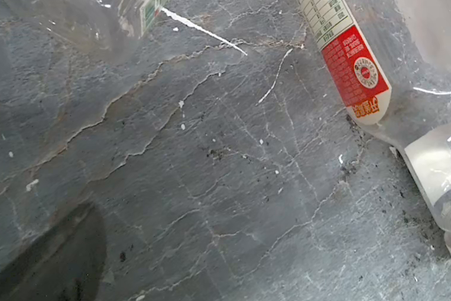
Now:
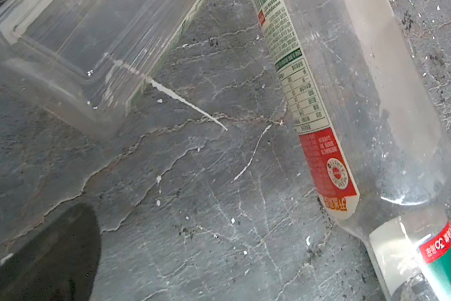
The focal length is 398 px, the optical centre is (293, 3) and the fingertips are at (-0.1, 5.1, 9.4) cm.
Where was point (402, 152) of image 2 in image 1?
[434, 47]
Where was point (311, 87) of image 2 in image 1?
out of view
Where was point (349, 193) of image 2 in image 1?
[379, 89]
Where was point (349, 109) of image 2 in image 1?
[374, 8]
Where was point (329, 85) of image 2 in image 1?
out of view
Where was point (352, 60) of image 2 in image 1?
out of view
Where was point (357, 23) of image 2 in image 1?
out of view
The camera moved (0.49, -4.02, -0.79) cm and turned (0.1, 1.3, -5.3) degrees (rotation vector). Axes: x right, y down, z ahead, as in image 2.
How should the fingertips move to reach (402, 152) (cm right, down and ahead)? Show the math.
Match in image 1: (434, 47)
Lens distortion: small
With the camera's turn undone = (434, 47) rotated by (-0.1, -1.3, 5.3) degrees = (419, 60)
Parallax in y = 60 - 152 = -92 px
Pixels from centre = 60 - 3 = 57 px
Depth = (focal length * move down - pixels from centre * move ahead) / parallax = (398 * (-4.02) - 57 * (-0.79)) / (-92) = (-1599.96 - (-45.03)) / (-92) = -1554.93 / (-92) = 16.9 cm
Right of the camera ~ 4.7 cm
Down from the camera ~ 6.0 cm
From the fingertips = (right, down, depth) - fingertips = (4.7, 6.0, 16.9) - (-0.1, 5.1, 9.4) = (4.8, 0.9, 7.5) cm
If I closed now, would that point be between the fingertips? no
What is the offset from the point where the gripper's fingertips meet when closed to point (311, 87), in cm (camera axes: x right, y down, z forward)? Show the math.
Match in image 1: out of view, so can't triangulate
Estimated depth ~ 18.1 cm
Right of the camera ~ 0.8 cm
Down from the camera ~ 3.6 cm
From the fingertips = (right, down, depth) - fingertips = (0.8, 3.6, 18.1) - (-0.1, 5.1, 9.4) = (0.9, -1.5, 8.7) cm
If I closed now, would that point be between the fingertips? no
